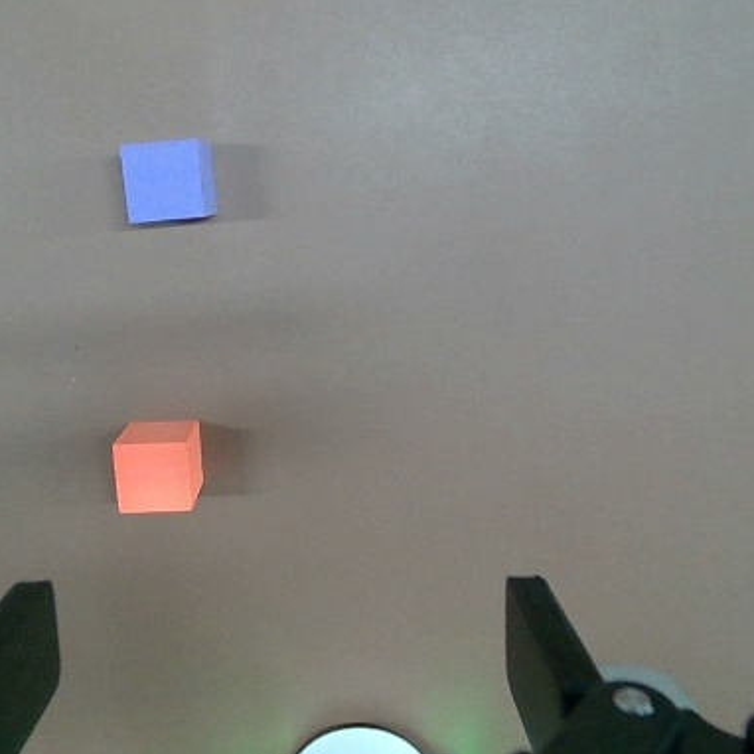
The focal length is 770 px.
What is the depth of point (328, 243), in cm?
65.4
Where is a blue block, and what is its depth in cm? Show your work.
Position in the image: (166, 174)
Edge pixels: (125, 185), (213, 176)
Apparent size = sqrt((213 - 125)^2 + (185 - 176)^2) = 88 px
Real size: about 6.9 cm
Depth = focal length * real size / apparent size = 770 * 6.9 / 88 = 60.4 cm
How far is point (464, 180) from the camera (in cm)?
64.1
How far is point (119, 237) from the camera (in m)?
0.66
